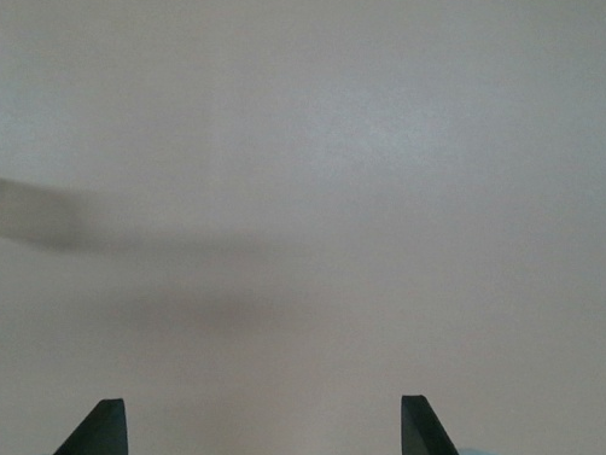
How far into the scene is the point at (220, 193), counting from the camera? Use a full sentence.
Measured from the camera, the point at (220, 193) is 61.4cm away.

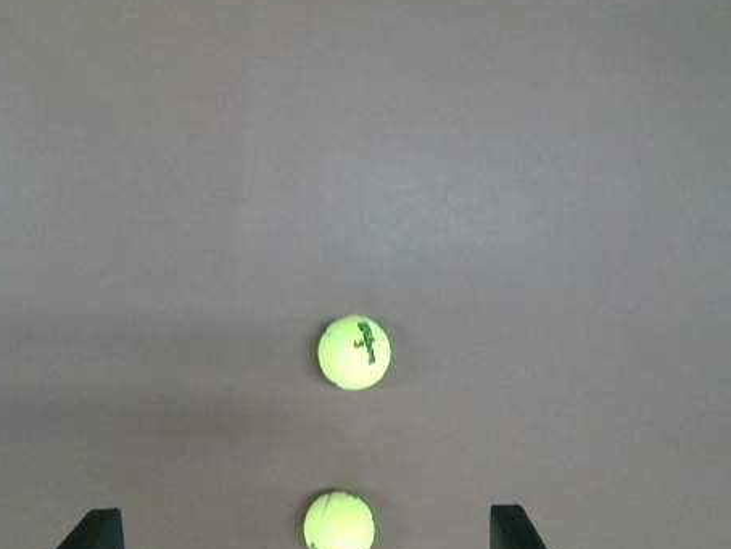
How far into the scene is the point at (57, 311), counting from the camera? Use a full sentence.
Measured from the camera, the point at (57, 311) is 59.2cm away.

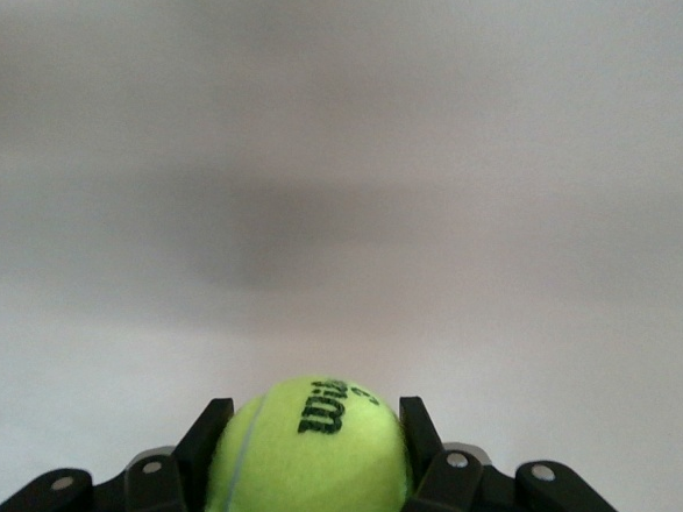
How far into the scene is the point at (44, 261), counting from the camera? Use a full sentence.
Measured from the camera, the point at (44, 261) is 34.6cm away.

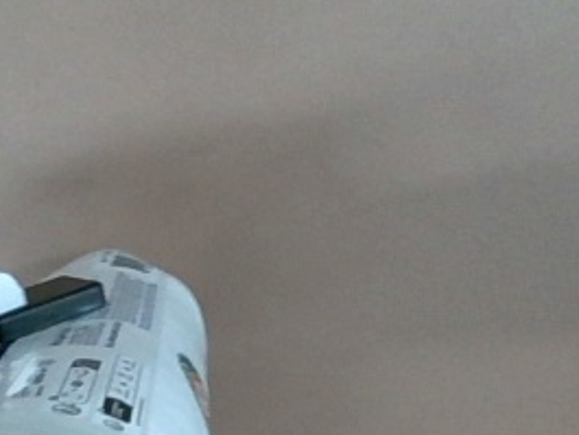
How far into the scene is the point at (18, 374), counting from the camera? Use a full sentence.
Measured from the camera, the point at (18, 374) is 20.5cm away.

